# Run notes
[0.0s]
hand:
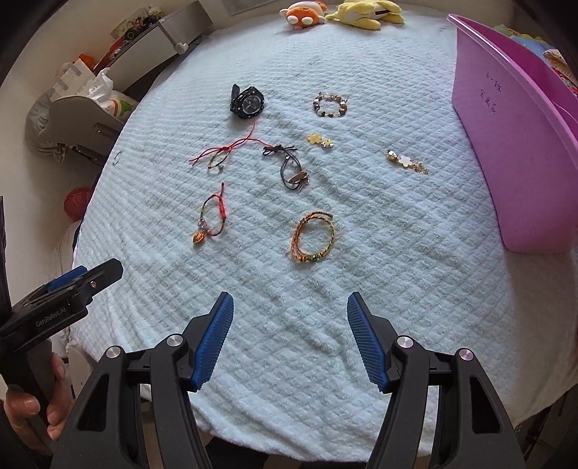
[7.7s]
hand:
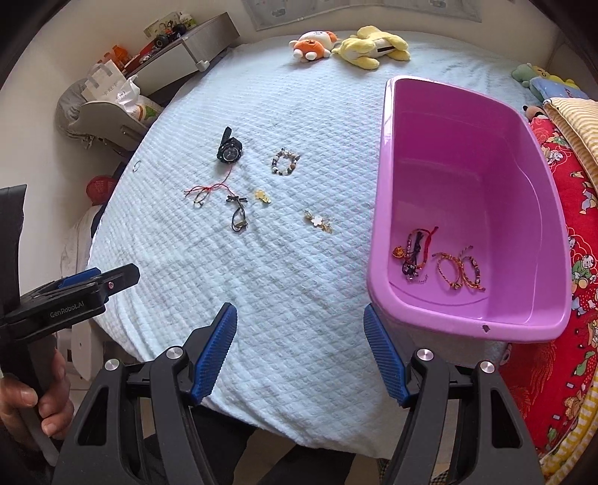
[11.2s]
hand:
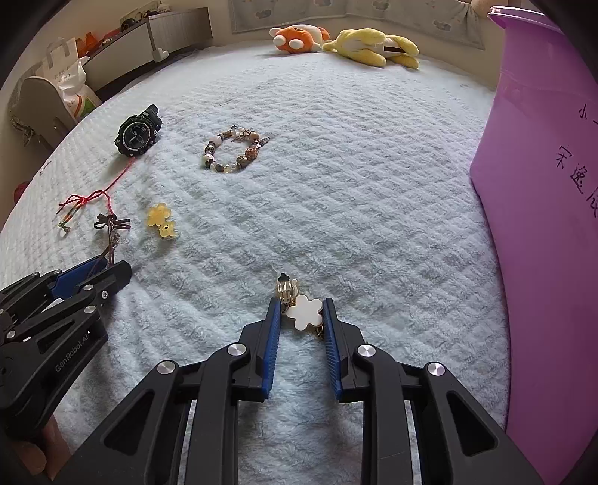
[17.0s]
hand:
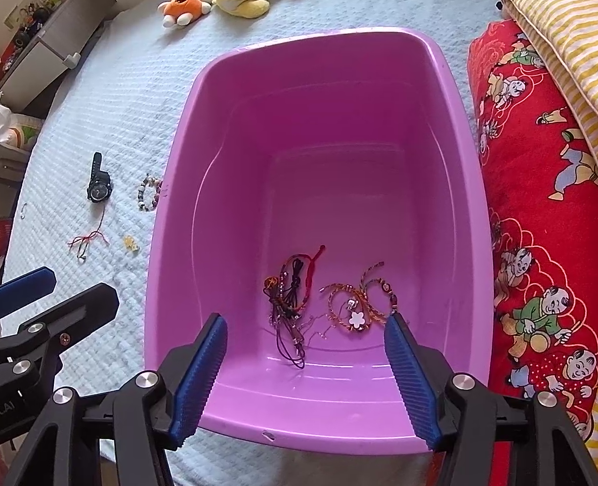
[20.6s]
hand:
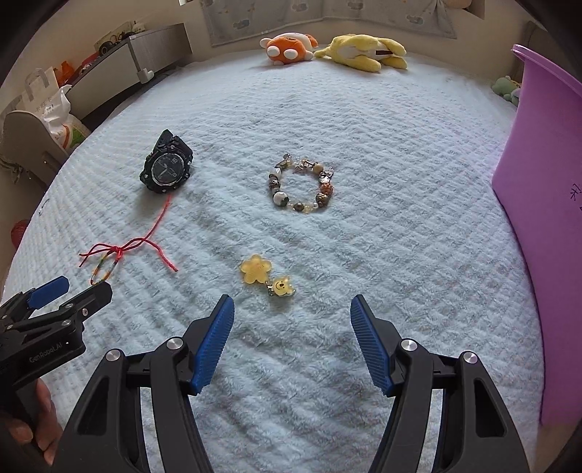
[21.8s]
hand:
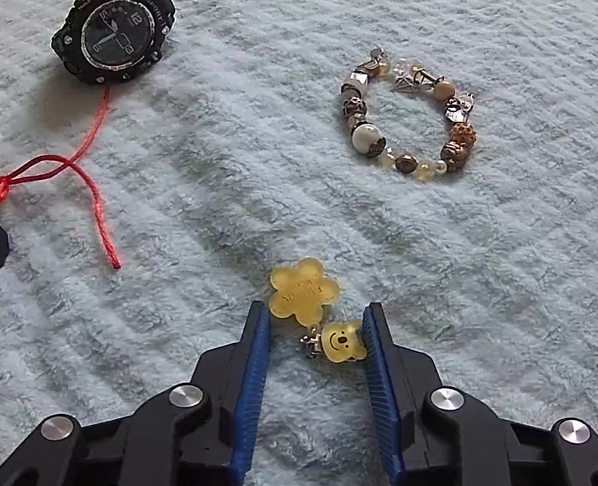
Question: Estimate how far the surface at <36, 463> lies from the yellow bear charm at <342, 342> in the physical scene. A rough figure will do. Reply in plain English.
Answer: Roughly 3 inches.

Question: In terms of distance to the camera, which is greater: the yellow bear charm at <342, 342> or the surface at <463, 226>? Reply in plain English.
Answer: Looks like the surface at <463, 226>.

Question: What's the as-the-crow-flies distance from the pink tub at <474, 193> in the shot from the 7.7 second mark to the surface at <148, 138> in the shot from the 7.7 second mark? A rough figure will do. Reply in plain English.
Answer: Best guess: 44 inches.

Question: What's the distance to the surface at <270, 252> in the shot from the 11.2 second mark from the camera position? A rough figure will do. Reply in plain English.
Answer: I'd estimate 5 inches.

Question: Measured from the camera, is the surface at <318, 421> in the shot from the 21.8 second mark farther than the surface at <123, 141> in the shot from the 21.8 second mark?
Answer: No.

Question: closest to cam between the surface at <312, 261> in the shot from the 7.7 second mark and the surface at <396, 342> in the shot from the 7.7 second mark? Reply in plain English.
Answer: Closer: the surface at <396, 342> in the shot from the 7.7 second mark

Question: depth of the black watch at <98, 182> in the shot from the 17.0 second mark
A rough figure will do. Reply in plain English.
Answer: Its depth is about 20 inches.

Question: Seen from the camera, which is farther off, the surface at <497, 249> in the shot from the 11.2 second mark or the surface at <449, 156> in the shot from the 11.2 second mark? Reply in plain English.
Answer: Looks like the surface at <449, 156> in the shot from the 11.2 second mark.

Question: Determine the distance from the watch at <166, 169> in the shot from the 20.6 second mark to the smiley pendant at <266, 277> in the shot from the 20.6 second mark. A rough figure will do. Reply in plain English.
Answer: Best guess: 7 inches.

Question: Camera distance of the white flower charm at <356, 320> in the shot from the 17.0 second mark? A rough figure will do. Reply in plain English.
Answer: Somewhere near 14 inches.

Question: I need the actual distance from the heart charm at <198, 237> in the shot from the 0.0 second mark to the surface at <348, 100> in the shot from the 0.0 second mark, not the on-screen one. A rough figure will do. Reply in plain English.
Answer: roughly 13 inches

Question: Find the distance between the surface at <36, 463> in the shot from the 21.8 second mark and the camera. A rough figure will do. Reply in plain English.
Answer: Maybe 2 inches.

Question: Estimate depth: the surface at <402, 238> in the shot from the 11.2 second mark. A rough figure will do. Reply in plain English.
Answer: Close to 5 inches.

